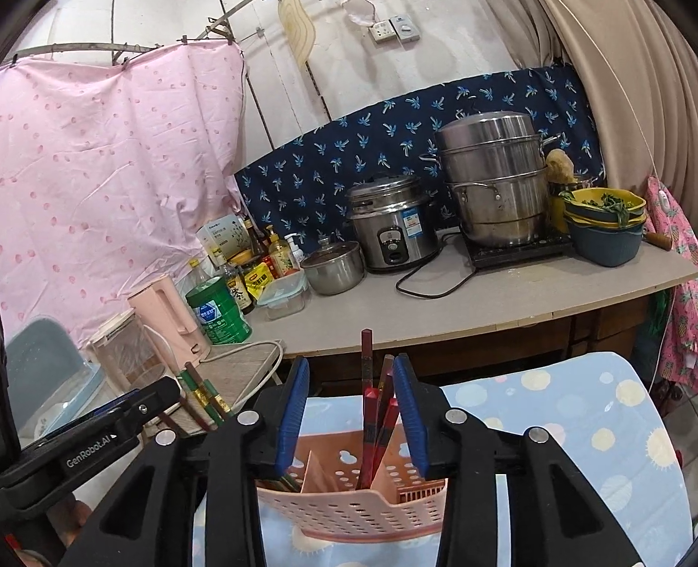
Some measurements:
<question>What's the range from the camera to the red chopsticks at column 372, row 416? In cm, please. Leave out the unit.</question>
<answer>13.5</answer>
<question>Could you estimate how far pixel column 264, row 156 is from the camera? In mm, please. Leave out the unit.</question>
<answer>1035</answer>
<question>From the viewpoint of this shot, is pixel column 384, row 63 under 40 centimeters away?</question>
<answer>No.</answer>
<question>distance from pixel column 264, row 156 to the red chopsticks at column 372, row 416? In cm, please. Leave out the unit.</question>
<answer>113.4</answer>
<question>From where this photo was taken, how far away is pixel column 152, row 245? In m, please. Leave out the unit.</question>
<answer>0.706</answer>
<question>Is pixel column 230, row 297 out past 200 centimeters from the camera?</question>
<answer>No.</answer>
